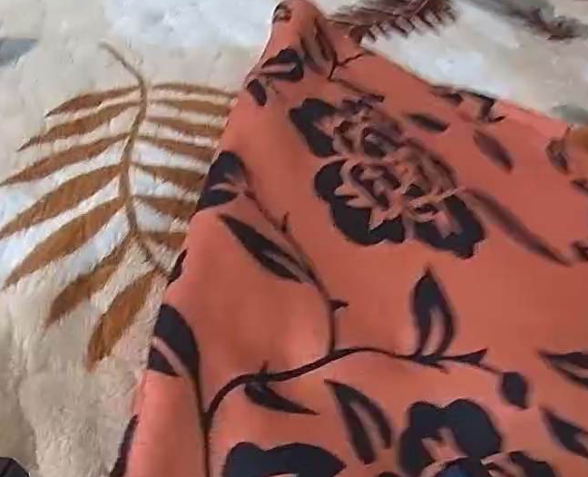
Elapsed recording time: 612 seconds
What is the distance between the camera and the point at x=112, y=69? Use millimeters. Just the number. 248
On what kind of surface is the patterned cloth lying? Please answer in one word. Blanket
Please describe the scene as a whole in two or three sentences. A piece of orange cloth printed with dark flowers, stems and leaves occupies much of the view. It rests on a plush, pale covering that bears a large brown leaf design on the left. Further darker brown, feathery motifs are visible on the covering near the top.
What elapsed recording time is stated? The stated elapsed recording time is 612 seconds.
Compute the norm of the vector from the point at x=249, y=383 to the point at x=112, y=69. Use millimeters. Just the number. 182
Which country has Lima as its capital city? Peru
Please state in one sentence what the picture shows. The picture shows an orange fabric item with a black floral pattern lying on a soft, cream-coloured covering decorated with brown leaves.
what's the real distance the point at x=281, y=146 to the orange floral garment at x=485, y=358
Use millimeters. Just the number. 95
